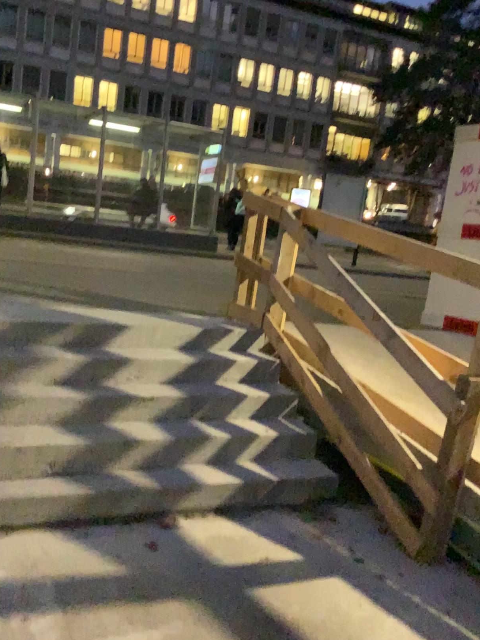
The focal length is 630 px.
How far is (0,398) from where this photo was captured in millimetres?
3625

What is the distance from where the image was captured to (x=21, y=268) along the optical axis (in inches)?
183

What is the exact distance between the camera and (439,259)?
344 centimetres

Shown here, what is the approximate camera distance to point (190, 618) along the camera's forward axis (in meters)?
2.66

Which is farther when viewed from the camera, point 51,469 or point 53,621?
point 51,469

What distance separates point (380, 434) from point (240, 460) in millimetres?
841

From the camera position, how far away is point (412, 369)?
3.34m

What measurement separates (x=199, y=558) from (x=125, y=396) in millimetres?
1221

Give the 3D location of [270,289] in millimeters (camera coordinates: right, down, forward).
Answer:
(231, -234, 4762)

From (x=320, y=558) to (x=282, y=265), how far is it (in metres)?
2.19

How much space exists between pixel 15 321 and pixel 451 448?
2.76 metres

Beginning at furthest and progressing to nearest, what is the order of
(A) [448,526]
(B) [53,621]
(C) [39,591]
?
(A) [448,526], (C) [39,591], (B) [53,621]

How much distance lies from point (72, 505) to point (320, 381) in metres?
1.87

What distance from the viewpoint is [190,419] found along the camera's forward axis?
13.1 ft

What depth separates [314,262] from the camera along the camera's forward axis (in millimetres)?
4253

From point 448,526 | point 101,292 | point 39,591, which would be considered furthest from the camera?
point 101,292

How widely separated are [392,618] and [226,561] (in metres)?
0.81

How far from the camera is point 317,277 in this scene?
4190 mm

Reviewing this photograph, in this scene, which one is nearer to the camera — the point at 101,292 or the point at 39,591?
the point at 39,591

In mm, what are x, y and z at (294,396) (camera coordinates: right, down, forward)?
(387, 541, 4515)

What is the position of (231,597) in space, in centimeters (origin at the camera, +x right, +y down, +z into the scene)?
(-4, 125, 286)

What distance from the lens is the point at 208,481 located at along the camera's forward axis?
11.8ft
